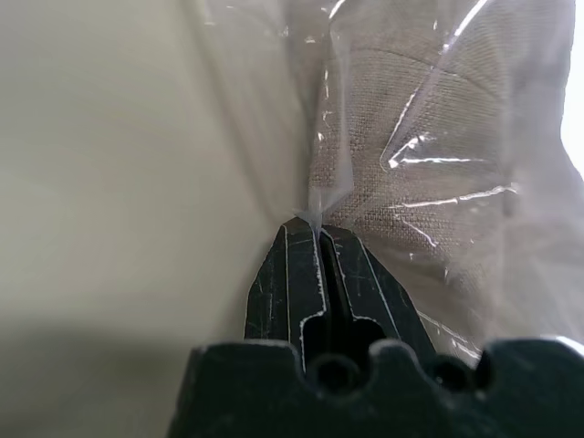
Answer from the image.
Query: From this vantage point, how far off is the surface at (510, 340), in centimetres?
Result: 5.9 cm
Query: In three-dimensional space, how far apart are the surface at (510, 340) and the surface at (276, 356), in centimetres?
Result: 3.8 cm
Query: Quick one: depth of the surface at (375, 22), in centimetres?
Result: 9.9 cm
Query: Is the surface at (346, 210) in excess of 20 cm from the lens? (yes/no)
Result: no
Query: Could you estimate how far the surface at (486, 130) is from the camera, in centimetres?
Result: 10.9 cm
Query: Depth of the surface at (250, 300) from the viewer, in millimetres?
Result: 71 mm
